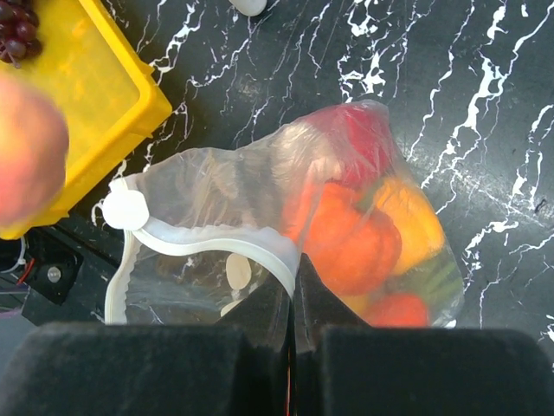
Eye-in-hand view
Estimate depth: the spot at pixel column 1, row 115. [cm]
18 cm
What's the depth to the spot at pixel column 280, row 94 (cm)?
39 cm
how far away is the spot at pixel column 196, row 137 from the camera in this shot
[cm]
42 cm
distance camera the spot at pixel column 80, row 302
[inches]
18 in
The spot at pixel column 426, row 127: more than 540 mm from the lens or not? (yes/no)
No
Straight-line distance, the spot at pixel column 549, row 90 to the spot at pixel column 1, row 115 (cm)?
39 cm
